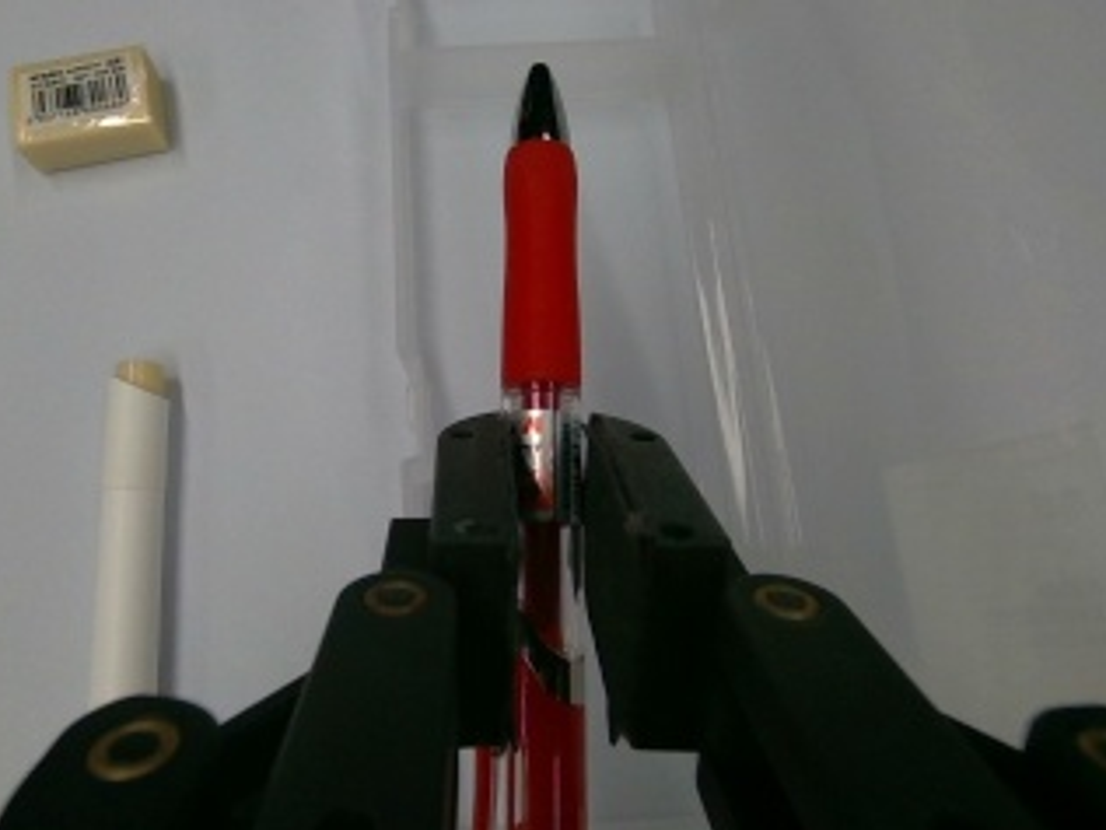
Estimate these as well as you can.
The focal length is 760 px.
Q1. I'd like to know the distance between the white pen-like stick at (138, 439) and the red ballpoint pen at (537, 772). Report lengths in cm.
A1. ~11.2 cm

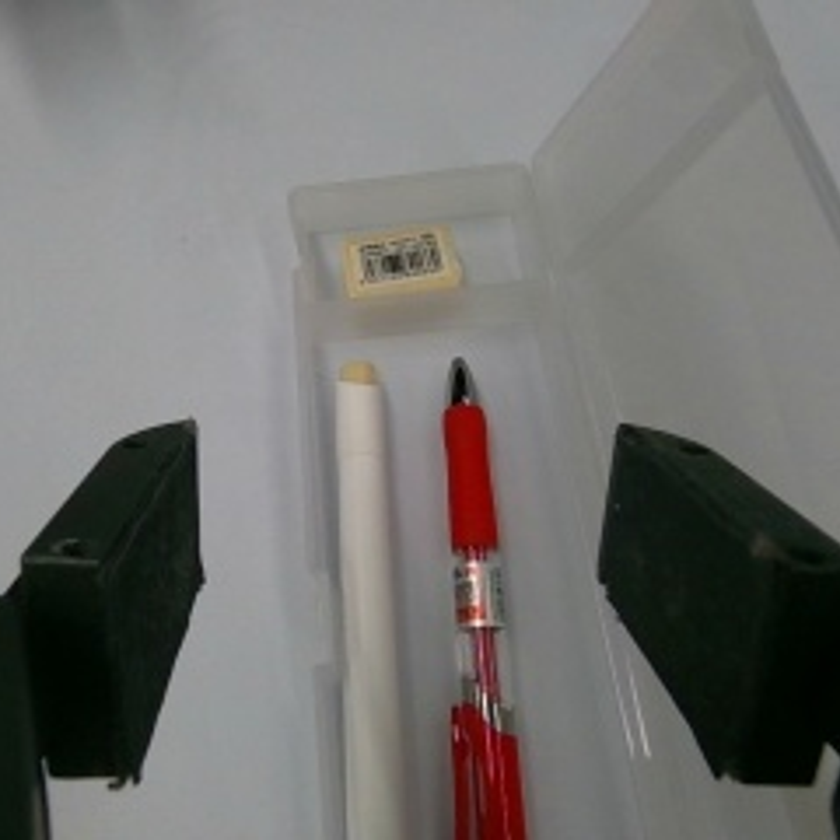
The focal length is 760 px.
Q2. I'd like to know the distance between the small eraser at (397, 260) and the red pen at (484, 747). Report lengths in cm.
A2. ~13.0 cm

